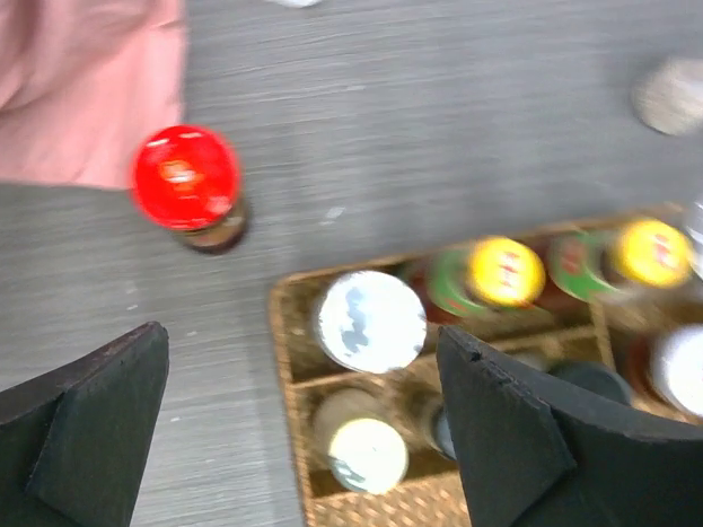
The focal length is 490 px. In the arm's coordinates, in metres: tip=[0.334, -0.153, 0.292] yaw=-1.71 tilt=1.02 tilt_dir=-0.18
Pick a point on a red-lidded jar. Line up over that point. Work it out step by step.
Red-lidded jar: pixel (187, 174)
Spot straight below the gripper: (287, 339)
Gap right in the picture ~ -0.062 m
Gap up in the picture ~ 0.098 m
Picture right, in the arm's axes = (cos(yaw), sin(yaw)) = (cos(-1.71), sin(-1.71)) = (-0.139, -0.990)
Picture up, in the arm's axes = (-sin(yaw), cos(yaw)) = (0.990, -0.139)
Move = gap right * picture right + gap up * picture up = -0.062 * (-0.139, -0.990) + 0.098 * (0.990, -0.139) = (0.106, 0.048) m
New position = tip + move = (0.334, -0.153) + (0.106, 0.048) = (0.440, -0.105) m
Distance to move = sqrt(0.106**2 + 0.048**2) = 0.116 m
Lined up before the move (within 0.02 m)? 0.116 >= 0.02, so no
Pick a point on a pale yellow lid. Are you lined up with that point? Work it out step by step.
Pale yellow lid: pixel (507, 271)
Spot straight below the gripper: (287, 339)
Gap right in the picture ~ 0.108 m
Gap up in the picture ~ 0.032 m
Picture right, in the arm's axes = (cos(yaw), sin(yaw)) = (cos(-1.71), sin(-1.71)) = (-0.139, -0.990)
Picture up, in the arm's axes = (-sin(yaw), cos(yaw)) = (0.990, -0.139)
Move = gap right * picture right + gap up * picture up = 0.108 * (-0.139, -0.990) + 0.032 * (0.990, -0.139) = (0.017, -0.111) m
New position = tip + move = (0.334, -0.153) + (0.017, -0.111) = (0.351, -0.264) m
Distance to move = sqrt(0.017**2 + (-0.111)**2) = 0.112 m
Lined up (within 0.02 m)? 0.112 >= 0.02, so no
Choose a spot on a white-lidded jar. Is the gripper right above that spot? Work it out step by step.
White-lidded jar: pixel (370, 313)
Spot straight below the gripper: (287, 339)
Gap right in the picture ~ 0.046 m
Gap up in the picture ~ 0.015 m
Picture right, in the arm's axes = (cos(yaw), sin(yaw)) = (cos(-1.71), sin(-1.71)) = (-0.139, -0.990)
Picture up, in the arm's axes = (-sin(yaw), cos(yaw)) = (0.990, -0.139)
Move = gap right * picture right + gap up * picture up = 0.046 * (-0.139, -0.990) + 0.015 * (0.990, -0.139) = (0.008, -0.048) m
New position = tip + move = (0.334, -0.153) + (0.008, -0.048) = (0.342, -0.201) m
Distance to move = sqrt(0.008**2 + (-0.048)**2) = 0.049 m
Lined up (within 0.02 m)? 0.049 >= 0.02, so no
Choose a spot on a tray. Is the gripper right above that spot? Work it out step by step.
Tray: pixel (420, 512)
Spot straight below the gripper: (287, 339)
Gap right in the picture ~ 0.116 m
Gap up in the picture ~ -0.146 m
Picture right, in the arm's axes = (cos(yaw), sin(yaw)) = (cos(-1.71), sin(-1.71)) = (-0.139, -0.990)
Picture up, in the arm's axes = (-sin(yaw), cos(yaw)) = (0.990, -0.139)
Move = gap right * picture right + gap up * picture up = 0.116 * (-0.139, -0.990) + (-0.146) * (0.990, -0.139) = (-0.161, -0.095) m
New position = tip + move = (0.334, -0.153) + (-0.161, -0.095) = (0.173, -0.248) m
Distance to move = sqrt((-0.161)**2 + (-0.095)**2) = 0.187 m
Lined up (within 0.02 m)? 0.187 >= 0.02, so no
